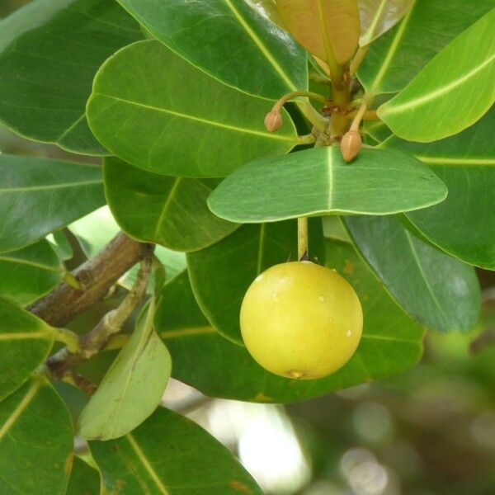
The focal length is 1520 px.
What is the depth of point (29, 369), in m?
0.567
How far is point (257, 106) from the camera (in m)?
0.499
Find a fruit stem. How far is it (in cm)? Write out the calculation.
Position in the image: (302, 238)
Edge pixels: (301, 259), (302, 217)
Span in pixels = √((302 - 301)² + (259 - 217)²) = 42 px
True span ≈ 1.3 cm
Depth = focal length · true span / span in pixels = 1520 · 1.3 / 42 = 47.0 cm
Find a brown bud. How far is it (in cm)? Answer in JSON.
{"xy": [351, 145], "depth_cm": 43.8}
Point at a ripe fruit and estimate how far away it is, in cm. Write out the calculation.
Position in the image: (301, 320)
Edge pixels: (242, 304), (360, 336)
Span in pixels = √((360 - 242)² + (336 - 304)²) = 122 px
True span ≈ 3.6 cm
Depth = focal length · true span / span in pixels = 1520 · 3.6 / 122 = 44.9 cm
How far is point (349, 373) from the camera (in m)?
0.599
